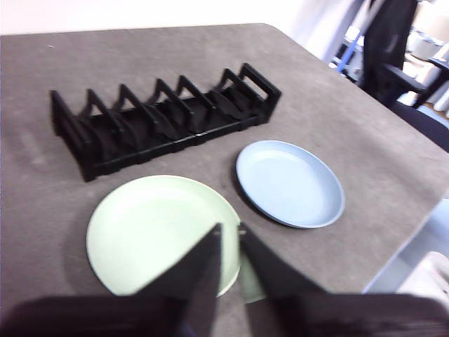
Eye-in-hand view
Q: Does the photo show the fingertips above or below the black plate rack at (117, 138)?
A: In the photo, the fingertips are below the black plate rack at (117, 138).
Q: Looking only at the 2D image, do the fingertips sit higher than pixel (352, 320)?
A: Yes.
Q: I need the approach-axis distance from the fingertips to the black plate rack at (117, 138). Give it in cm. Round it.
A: Estimated 34 centimeters.
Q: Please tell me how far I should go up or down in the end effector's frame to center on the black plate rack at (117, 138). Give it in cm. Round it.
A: The gripper should go 5 centimeters down.
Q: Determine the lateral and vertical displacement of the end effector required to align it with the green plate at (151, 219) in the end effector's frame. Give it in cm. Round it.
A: It's 11 centimeters left and 15 centimeters down in the gripper's frame.
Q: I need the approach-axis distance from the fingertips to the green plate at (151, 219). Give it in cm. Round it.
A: Estimated 29 centimeters.
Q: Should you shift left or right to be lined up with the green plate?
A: It's left for the green plate.
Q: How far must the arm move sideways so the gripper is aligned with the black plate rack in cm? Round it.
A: It's 16 centimeters left.
